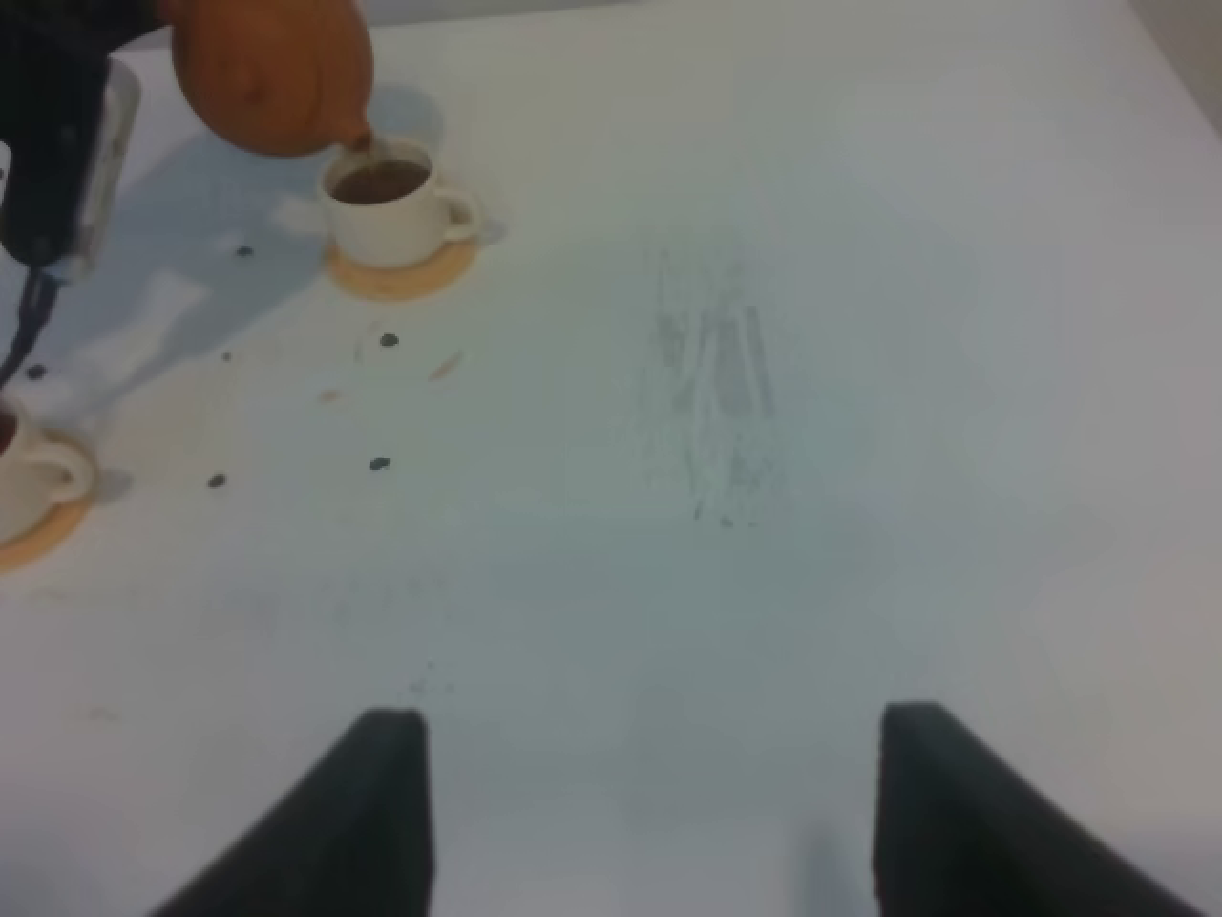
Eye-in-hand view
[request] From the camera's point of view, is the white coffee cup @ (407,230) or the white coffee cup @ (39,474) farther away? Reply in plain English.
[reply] The white coffee cup @ (407,230) is the more distant one.
